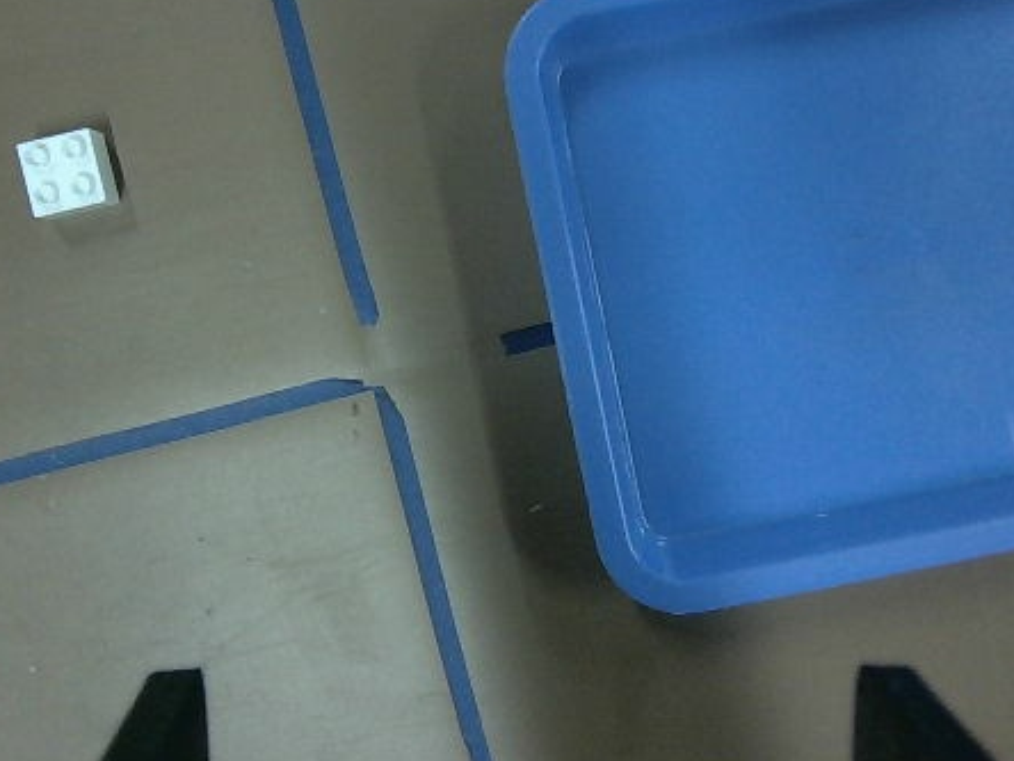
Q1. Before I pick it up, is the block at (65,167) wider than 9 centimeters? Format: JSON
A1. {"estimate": false}

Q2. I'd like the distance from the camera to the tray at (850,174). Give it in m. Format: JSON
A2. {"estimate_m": 0.463}

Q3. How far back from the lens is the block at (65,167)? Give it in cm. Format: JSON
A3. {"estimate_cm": 45.1}

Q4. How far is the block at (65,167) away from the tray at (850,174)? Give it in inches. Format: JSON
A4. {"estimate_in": 13.4}

